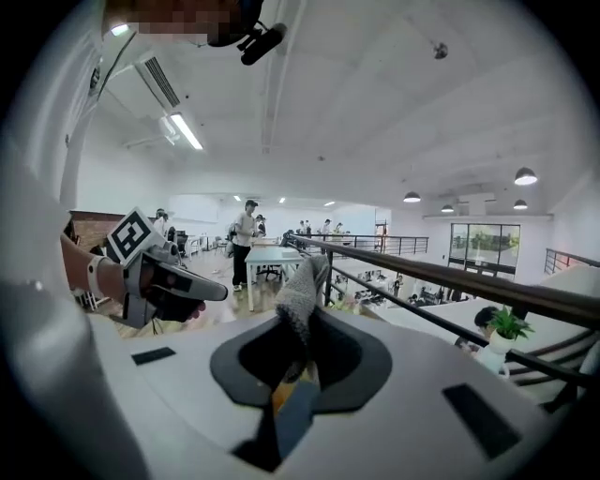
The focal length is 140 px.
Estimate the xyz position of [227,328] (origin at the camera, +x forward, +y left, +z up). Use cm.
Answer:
(6.7, 4.3, -5.0)

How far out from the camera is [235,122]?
2.412m

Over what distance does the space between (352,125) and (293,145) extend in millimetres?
1614

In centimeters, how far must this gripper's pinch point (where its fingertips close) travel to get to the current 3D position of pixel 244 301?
245.9

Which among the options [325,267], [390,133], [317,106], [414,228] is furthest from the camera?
[414,228]

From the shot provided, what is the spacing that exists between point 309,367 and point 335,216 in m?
5.261

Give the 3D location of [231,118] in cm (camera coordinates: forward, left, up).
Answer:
(228.7, 153.6, 255.1)

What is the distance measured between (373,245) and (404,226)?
140.2 centimetres

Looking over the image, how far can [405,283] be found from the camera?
17.126 feet

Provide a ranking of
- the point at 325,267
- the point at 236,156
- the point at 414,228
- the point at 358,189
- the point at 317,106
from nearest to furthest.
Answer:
the point at 325,267
the point at 317,106
the point at 236,156
the point at 358,189
the point at 414,228

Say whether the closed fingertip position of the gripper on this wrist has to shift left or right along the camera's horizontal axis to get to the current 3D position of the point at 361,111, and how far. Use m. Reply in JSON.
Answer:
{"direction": "right", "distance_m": 1.135}

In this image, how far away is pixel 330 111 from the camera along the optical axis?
2.256 meters

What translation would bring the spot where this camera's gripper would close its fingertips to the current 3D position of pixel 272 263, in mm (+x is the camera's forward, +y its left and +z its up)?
(1651, 390, -258)

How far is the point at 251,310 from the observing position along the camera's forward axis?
1906 millimetres

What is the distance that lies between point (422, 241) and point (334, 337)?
21.891ft

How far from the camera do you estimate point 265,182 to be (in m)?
3.726

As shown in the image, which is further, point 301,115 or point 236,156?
point 236,156

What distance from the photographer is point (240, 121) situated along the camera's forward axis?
7.888 feet

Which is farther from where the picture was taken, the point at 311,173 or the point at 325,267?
the point at 311,173

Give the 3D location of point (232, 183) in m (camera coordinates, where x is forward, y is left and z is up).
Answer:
(3.596, 1.977, 1.564)

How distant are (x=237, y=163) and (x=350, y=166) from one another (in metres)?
3.238

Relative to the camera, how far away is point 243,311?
6.065 feet

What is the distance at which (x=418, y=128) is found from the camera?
2106 mm

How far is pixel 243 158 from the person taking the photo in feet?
11.384

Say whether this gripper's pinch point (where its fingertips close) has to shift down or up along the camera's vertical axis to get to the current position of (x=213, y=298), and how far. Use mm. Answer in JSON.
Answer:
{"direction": "down", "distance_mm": 32}

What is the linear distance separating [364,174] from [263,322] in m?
4.806
